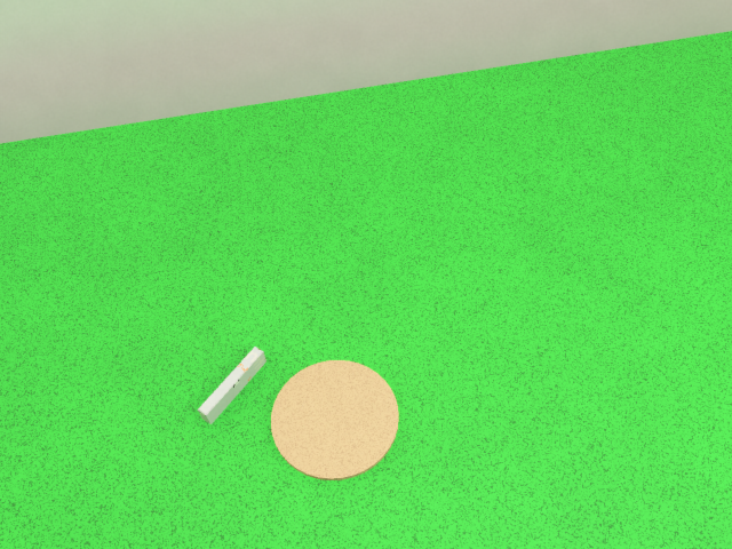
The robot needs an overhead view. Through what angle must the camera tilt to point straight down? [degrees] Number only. 39
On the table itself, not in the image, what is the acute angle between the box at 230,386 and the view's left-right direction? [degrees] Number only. 56
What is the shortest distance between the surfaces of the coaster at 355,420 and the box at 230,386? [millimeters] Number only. 27
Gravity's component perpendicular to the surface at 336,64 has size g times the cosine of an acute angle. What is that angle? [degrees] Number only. 90
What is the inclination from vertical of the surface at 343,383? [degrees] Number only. 90
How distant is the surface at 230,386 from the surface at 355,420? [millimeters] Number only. 98
